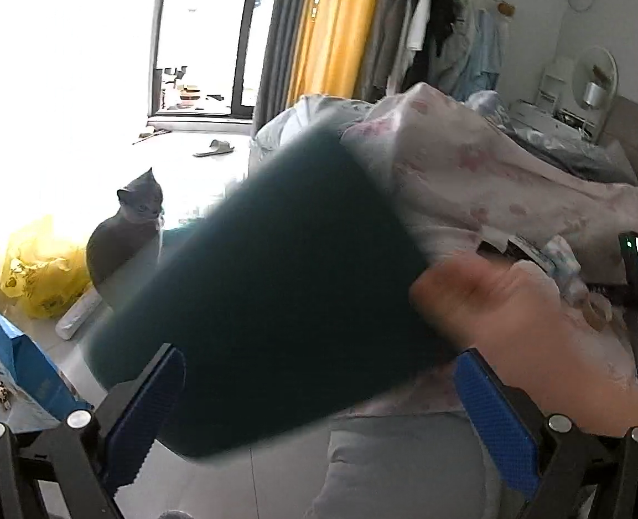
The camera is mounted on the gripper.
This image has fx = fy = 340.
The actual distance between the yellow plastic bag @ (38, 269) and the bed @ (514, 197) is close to 39 in.
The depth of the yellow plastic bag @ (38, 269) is 24 in.
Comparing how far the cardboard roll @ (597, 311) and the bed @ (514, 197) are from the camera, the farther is the bed.
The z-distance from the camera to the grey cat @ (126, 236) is 27 in.
